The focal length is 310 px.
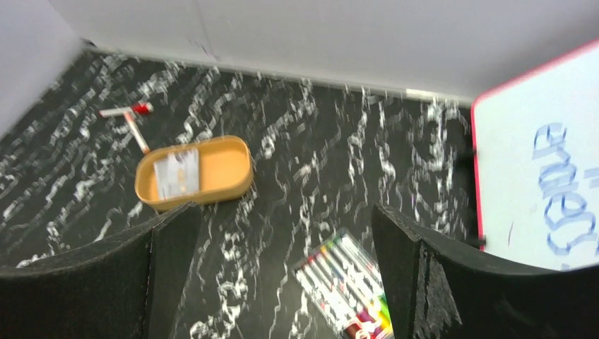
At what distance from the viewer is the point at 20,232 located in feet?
1.702

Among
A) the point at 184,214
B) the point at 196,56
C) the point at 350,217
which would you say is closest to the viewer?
the point at 184,214

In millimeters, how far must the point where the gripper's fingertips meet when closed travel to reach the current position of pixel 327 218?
346

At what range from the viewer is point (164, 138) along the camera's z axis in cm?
59.9

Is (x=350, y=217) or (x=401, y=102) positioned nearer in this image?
(x=350, y=217)

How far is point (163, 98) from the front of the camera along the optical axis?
654 millimetres

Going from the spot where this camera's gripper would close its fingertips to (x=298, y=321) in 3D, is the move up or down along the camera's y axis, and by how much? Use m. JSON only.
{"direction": "down", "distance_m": 0.185}

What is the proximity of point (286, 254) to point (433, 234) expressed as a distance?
1.261ft

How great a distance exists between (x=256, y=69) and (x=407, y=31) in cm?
32.4

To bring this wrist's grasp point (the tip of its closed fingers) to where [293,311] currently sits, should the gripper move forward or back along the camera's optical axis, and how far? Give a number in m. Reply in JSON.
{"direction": "forward", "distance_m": 0.273}

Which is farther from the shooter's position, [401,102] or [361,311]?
[401,102]

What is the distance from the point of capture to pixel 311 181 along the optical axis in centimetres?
52.4

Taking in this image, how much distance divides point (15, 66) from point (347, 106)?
0.739 meters

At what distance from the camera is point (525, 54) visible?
484mm

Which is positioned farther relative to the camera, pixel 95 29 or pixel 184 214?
pixel 95 29

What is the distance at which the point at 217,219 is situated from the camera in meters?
0.501

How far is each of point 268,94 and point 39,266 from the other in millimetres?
589

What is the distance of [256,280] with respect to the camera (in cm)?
44.7

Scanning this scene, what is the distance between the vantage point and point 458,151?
528 millimetres

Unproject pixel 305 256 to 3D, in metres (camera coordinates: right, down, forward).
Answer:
(0.008, 0.125, 0.458)

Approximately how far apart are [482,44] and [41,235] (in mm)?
798

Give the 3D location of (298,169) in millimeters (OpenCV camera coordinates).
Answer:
(-3, -6, 538)

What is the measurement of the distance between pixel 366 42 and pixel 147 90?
47.4 centimetres

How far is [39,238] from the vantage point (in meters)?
0.510

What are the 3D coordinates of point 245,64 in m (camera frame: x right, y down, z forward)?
(-0.121, -0.240, 0.679)

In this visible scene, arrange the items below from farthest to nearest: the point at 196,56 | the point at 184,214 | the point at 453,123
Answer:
the point at 196,56 > the point at 453,123 > the point at 184,214

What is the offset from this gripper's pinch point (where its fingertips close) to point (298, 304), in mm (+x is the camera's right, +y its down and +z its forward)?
(6, 166, 276)
